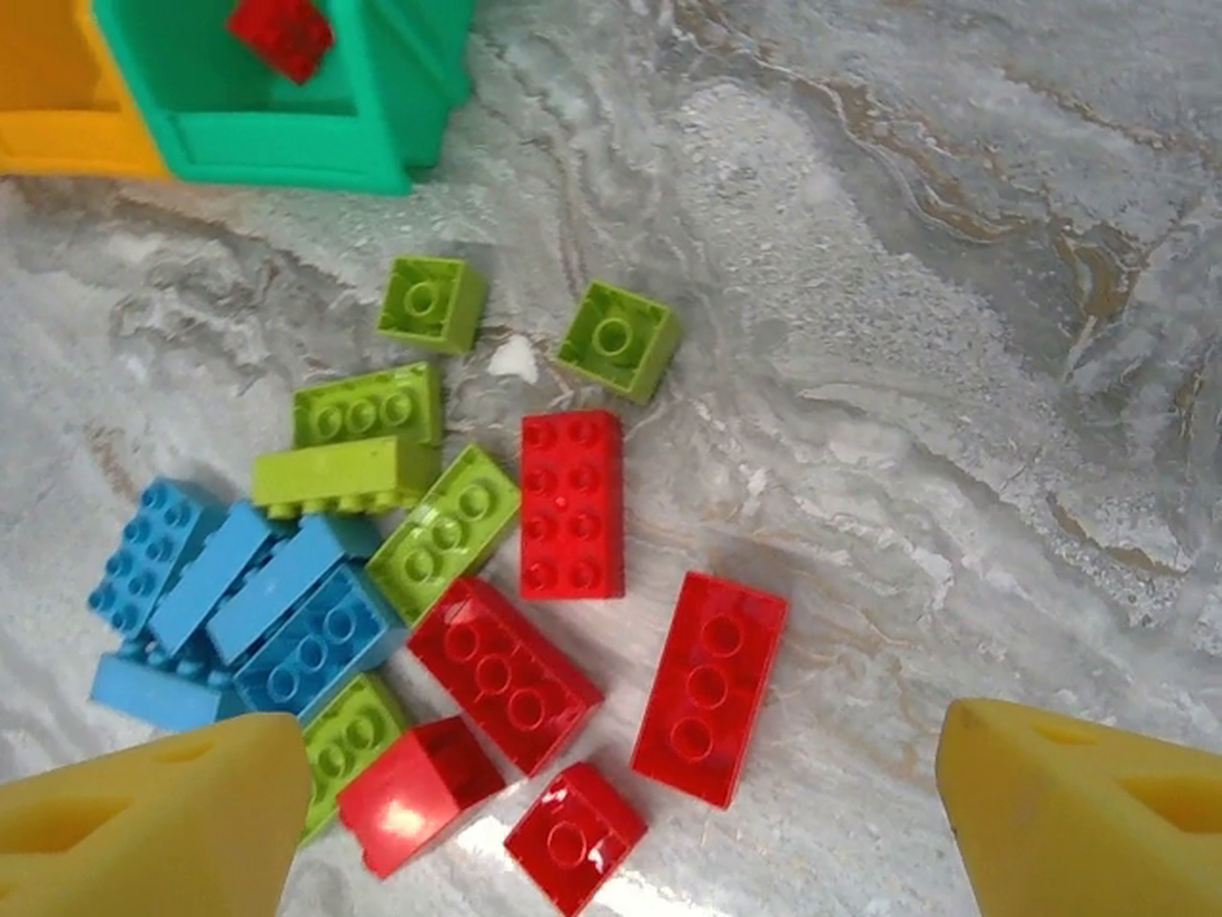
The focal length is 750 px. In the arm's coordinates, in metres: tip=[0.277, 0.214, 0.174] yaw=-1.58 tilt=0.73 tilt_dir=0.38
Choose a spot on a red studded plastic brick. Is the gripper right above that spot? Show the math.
Red studded plastic brick: pixel (722, 639)
Spot straight below the gripper: (772, 673)
Gap right in the picture ≈ -0.015 m
Gap up in the picture ≈ 0.010 m
Picture right, in the arm's axes = (cos(yaw), sin(yaw)) = (cos(-1.58), sin(-1.58)) = (-0.009, -1.000)
Picture up, in the arm's axes = (-sin(yaw), cos(yaw)) = (1.000, -0.009)
Move = gap right * picture right + gap up * picture up = -0.015 * (-0.009, -1.000) + 0.010 * (1.000, -0.009) = (0.010, 0.015) m
Target = tip + move = (0.277, 0.214) + (0.010, 0.015) = (0.287, 0.229) m
Length of the move = sqrt(0.010^2 + 0.015^2) = 0.018 m
Lined up (within 0.02 m)? 0.018 < 0.02, so yes
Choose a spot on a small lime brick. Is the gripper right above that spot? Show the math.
Small lime brick: pixel (434, 295)
Spot straight below the gripper: (772, 673)
Gap right in the picture ≈ -0.119 m
Gap up in the picture ≈ 0.141 m
Picture right, in the arm's axes = (cos(yaw), sin(yaw)) = (cos(-1.58), sin(-1.58)) = (-0.009, -1.000)
Picture up, in the arm's axes = (-sin(yaw), cos(yaw)) = (1.000, -0.009)
Move = gap right * picture right + gap up * picture up = -0.119 * (-0.009, -1.000) + 0.141 * (1.000, -0.009) = (0.142, 0.118) m
Target = tip + move = (0.277, 0.214) + (0.142, 0.118) = (0.419, 0.332) m
Length of the move = sqrt(0.142^2 + 0.118^2) = 0.185 m
Lined up (within 0.02 m)? 0.185 >= 0.02, so no
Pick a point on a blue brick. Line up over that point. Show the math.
Blue brick: pixel (329, 539)
Spot straight below the gripper: (772, 673)
Gap right in the picture ≈ -0.151 m
Gap up in the picture ≈ 0.047 m
Picture right, in the arm's axes = (cos(yaw), sin(yaw)) = (cos(-1.58), sin(-1.58)) = (-0.009, -1.000)
Picture up, in the arm's axes = (-sin(yaw), cos(yaw)) = (1.000, -0.009)
Move = gap right * picture right + gap up * picture up = -0.151 * (-0.009, -1.000) + 0.047 * (1.000, -0.009) = (0.048, 0.151) m
Target = tip + move = (0.277, 0.214) + (0.048, 0.151) = (0.325, 0.365) m
Length of the move = sqrt(0.048^2 + 0.151^2) = 0.158 m
Lined up before moving (within 0.02 m)? 0.158 >= 0.02, so no
